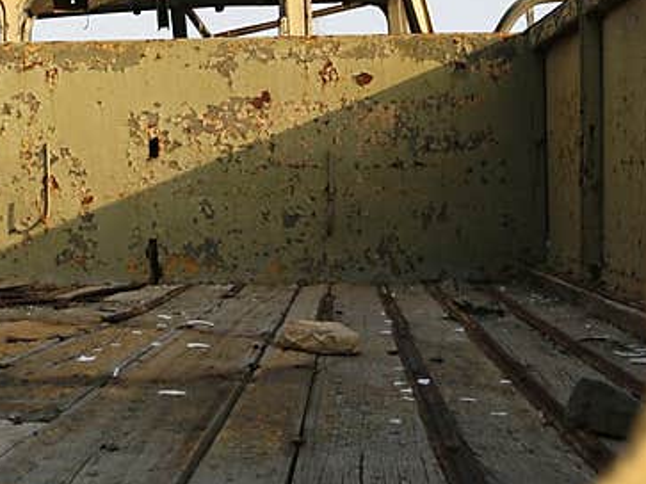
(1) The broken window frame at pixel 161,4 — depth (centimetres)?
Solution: 456.4 cm
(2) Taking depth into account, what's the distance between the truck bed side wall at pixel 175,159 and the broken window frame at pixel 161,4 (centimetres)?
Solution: 95.1 cm
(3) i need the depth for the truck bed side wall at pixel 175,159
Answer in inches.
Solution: 148.7 in
